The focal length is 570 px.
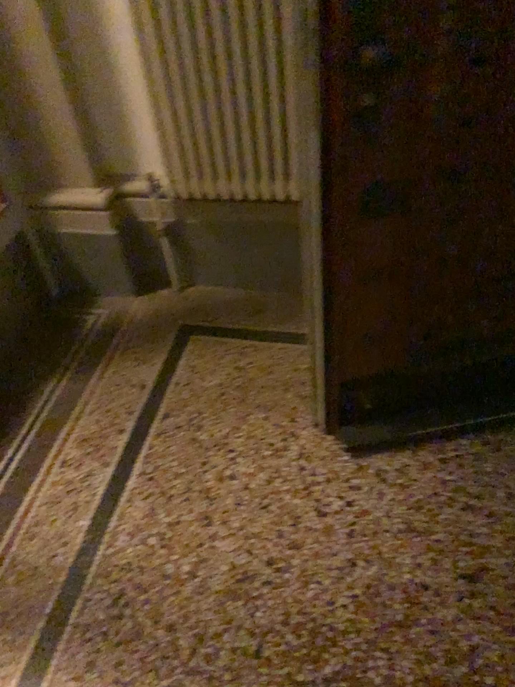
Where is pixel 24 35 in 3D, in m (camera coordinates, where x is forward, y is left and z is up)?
(1.64, 0.67, 0.87)

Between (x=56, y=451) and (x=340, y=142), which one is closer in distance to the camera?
(x=340, y=142)

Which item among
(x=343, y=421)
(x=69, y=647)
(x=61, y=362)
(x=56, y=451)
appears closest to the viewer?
(x=69, y=647)

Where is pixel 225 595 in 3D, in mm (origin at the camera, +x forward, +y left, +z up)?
(1344, 73, -611)

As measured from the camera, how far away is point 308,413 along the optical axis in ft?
5.65

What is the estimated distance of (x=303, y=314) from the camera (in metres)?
1.93

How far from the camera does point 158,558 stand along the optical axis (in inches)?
56.1

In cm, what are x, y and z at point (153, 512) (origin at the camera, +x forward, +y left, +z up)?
(152, 28, -47)

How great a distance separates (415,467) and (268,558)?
474 millimetres

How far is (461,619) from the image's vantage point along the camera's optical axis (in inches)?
50.0

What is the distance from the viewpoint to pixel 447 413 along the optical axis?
1.62 meters

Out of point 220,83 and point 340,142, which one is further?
point 220,83

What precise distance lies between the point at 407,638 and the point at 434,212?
0.91 metres

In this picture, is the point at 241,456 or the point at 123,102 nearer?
the point at 241,456

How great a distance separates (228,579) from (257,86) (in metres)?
1.31

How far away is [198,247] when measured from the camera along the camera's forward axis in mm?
2080

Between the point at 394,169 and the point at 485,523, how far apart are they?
0.91 m

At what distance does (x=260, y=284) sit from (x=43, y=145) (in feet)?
2.87

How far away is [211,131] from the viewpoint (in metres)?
1.71

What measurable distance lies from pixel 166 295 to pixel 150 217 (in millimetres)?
319

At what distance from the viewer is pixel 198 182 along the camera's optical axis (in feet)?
6.02

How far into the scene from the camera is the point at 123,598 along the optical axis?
4.46 ft

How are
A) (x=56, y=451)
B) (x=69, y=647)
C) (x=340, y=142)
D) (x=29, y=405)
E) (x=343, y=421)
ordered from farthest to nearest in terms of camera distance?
(x=29, y=405), (x=56, y=451), (x=343, y=421), (x=69, y=647), (x=340, y=142)
